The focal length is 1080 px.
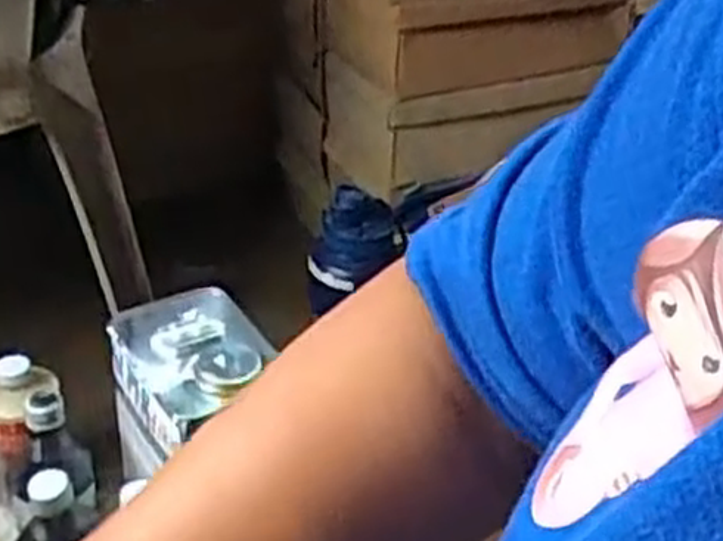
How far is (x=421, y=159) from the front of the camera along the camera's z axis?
1.202 meters

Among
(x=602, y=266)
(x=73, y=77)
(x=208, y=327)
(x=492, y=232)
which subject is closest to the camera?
(x=602, y=266)

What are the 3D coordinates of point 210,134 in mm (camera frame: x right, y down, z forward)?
(-193, -175, 1401)

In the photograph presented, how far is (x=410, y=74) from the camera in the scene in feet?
3.749

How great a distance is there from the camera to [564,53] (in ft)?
3.975

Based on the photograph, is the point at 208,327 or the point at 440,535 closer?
the point at 440,535

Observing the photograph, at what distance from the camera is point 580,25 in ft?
3.946

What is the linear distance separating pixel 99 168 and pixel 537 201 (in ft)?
2.773

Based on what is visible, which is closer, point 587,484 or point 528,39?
point 587,484

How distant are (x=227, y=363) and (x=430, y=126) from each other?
0.416 meters

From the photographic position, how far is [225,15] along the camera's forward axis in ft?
4.083

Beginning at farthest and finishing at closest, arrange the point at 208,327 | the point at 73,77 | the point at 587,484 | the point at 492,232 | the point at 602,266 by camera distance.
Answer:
the point at 73,77 > the point at 208,327 > the point at 492,232 > the point at 602,266 > the point at 587,484

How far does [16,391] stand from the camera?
100.7 cm

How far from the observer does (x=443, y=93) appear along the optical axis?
1.174m

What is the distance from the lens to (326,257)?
3.381 ft

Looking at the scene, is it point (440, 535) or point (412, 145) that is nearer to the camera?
point (440, 535)

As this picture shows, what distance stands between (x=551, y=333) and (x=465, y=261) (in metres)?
0.049

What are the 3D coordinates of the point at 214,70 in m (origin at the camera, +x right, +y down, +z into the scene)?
(-0.176, -0.243, 1.314)

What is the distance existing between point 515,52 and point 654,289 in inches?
39.50

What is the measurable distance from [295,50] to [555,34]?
1.113 ft

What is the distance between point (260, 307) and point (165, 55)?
18.67 inches

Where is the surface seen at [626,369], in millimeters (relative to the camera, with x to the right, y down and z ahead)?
(64, 24, 259)

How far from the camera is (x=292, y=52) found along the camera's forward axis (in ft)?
4.440
